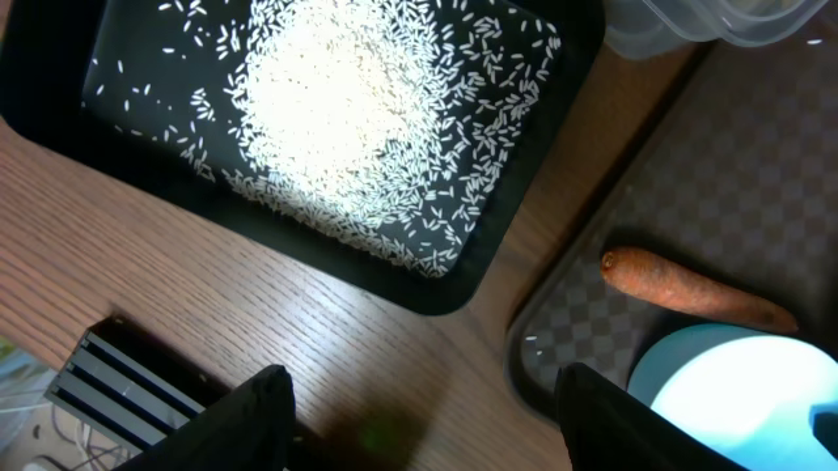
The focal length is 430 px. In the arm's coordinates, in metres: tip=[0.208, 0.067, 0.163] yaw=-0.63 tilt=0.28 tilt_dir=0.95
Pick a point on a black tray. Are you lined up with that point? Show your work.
Black tray: pixel (54, 28)
Spot straight below the gripper: (421, 243)
Gap right in the picture ≈ -0.198 m
Gap up in the picture ≈ 0.118 m
Picture right, in the arm's axes = (cos(yaw), sin(yaw)) = (cos(-0.63), sin(-0.63)) = (0.808, -0.589)
Picture up, in the arm's axes = (-sin(yaw), cos(yaw)) = (0.589, 0.808)
Move = gap right × picture right + gap up × picture up = -0.198 × (0.808, -0.589) + 0.118 × (0.589, 0.808) = (-0.090, 0.212) m
New position = tip + move = (0.208, 0.067) + (-0.090, 0.212) = (0.118, 0.279) m
Distance to move = √((-0.090)² + 0.212²) = 0.230 m
Lined up (within 0.02 m)? 0.230 ≥ 0.02, so no
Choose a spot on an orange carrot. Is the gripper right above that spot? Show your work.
Orange carrot: pixel (638, 272)
Spot straight below the gripper: (421, 243)
Gap right in the picture ≈ 0.122 m
Gap up in the picture ≈ -0.010 m
Picture right, in the arm's axes = (cos(yaw), sin(yaw)) = (cos(-0.63), sin(-0.63)) = (0.808, -0.589)
Picture up, in the arm's axes = (-sin(yaw), cos(yaw)) = (0.589, 0.808)
Move = gap right × picture right + gap up × picture up = 0.122 × (0.808, -0.589) + (-0.010) × (0.589, 0.808) = (0.093, -0.080) m
New position = tip + move = (0.208, 0.067) + (0.093, -0.080) = (0.301, -0.013) m
Distance to move = √(0.093² + (-0.080)²) = 0.123 m
Lined up (within 0.02 m)? 0.123 ≥ 0.02, so no
